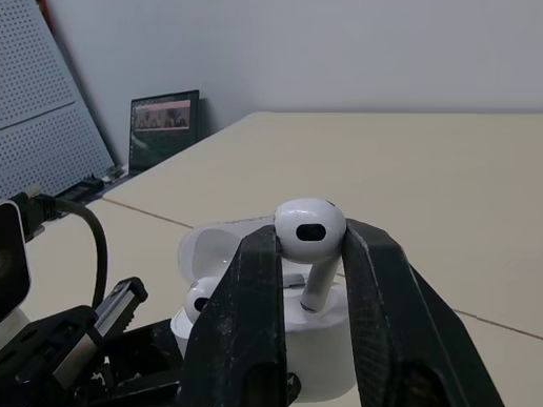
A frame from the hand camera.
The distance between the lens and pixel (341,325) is 104 mm.
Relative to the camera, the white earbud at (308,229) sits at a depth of 96 mm.
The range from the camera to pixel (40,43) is 1205 mm.
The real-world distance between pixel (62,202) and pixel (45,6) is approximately 1326 mm.
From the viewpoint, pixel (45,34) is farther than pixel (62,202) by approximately 1043 mm.
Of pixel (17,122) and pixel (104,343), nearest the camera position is pixel (104,343).
